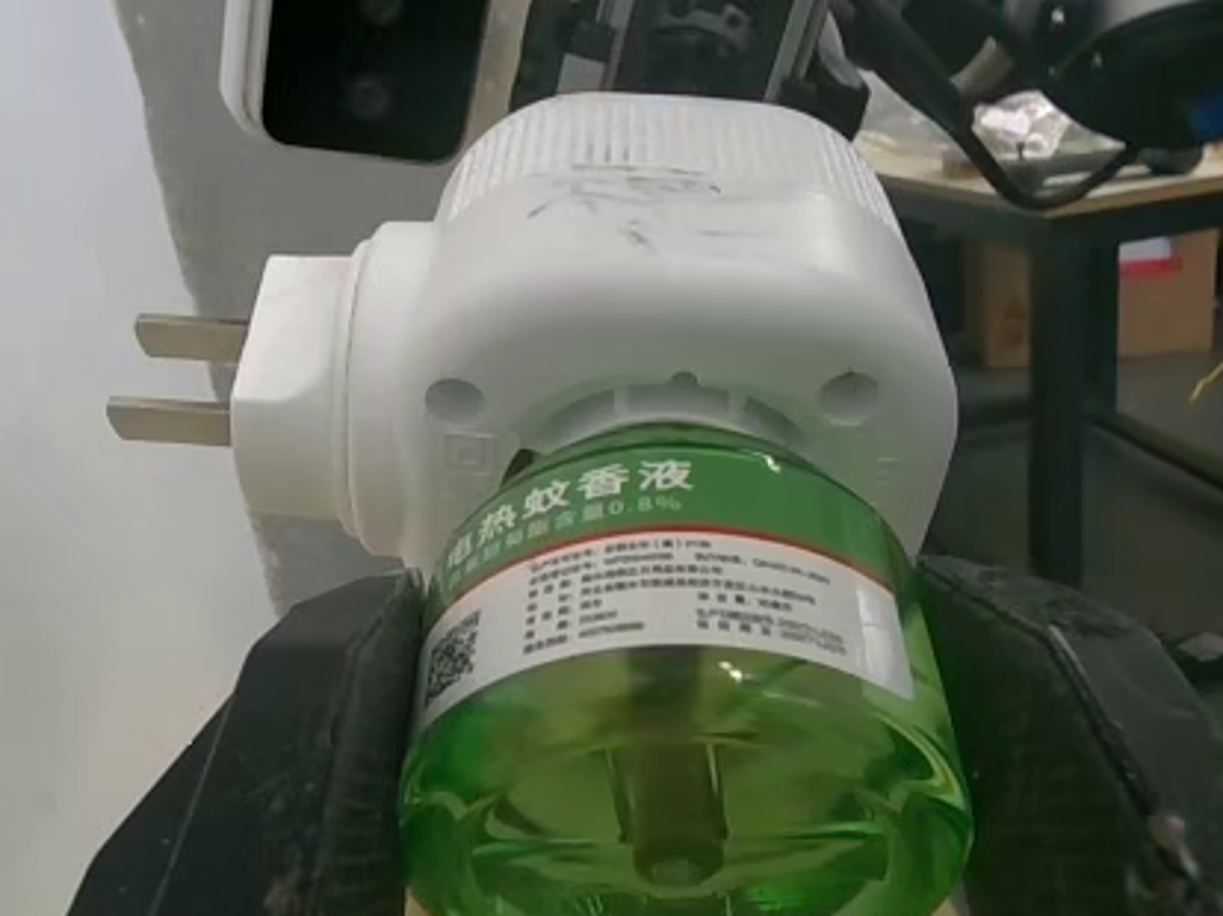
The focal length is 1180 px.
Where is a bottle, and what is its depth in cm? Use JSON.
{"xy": [675, 689], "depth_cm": 7.2}
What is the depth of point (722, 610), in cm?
7.4
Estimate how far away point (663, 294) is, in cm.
9.5
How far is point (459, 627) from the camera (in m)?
0.082
